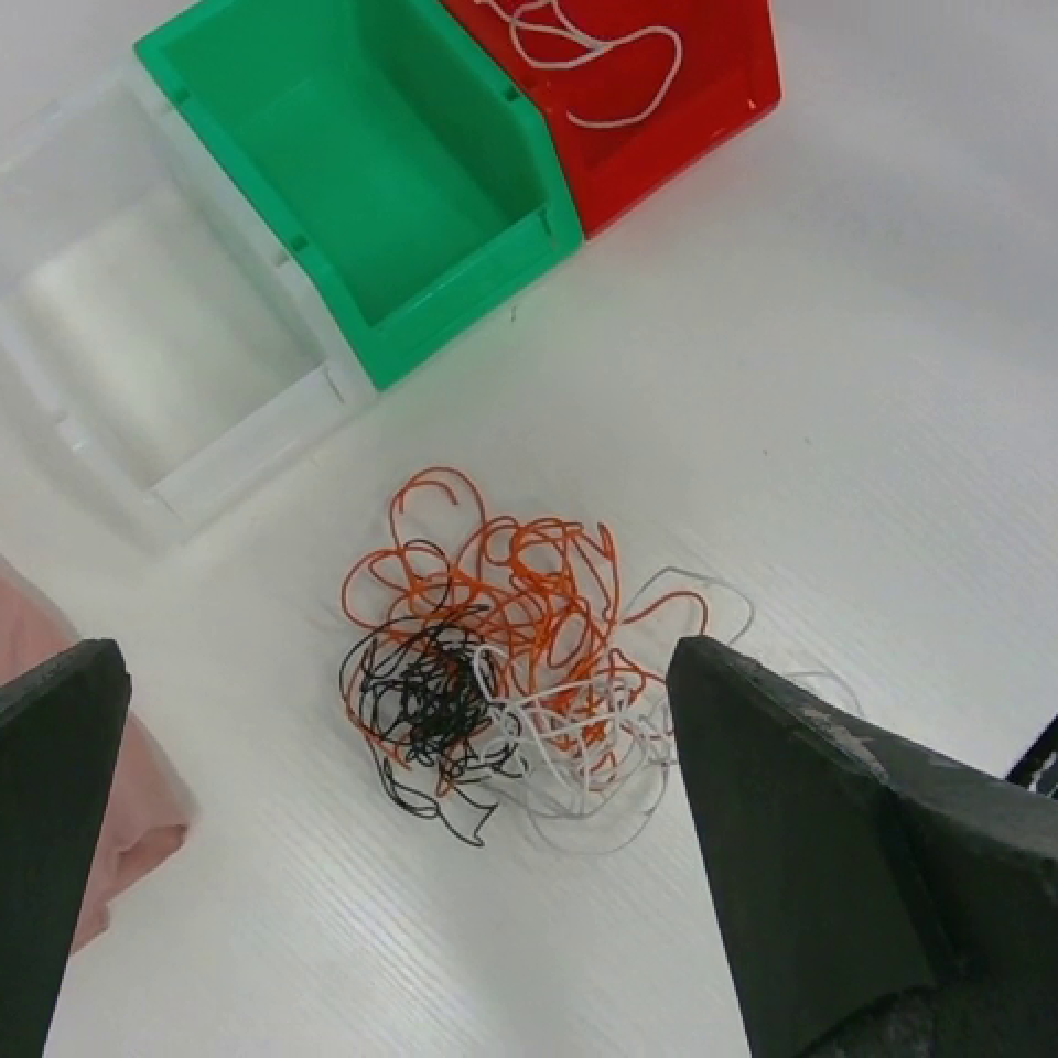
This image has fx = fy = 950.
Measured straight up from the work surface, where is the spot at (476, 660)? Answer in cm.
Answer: ~2.7 centimeters
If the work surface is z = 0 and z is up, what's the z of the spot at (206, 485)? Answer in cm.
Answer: ~3.6 centimeters
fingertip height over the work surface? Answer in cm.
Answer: ~29.0 centimeters
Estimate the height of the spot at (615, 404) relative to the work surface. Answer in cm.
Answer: ~0.0 centimeters
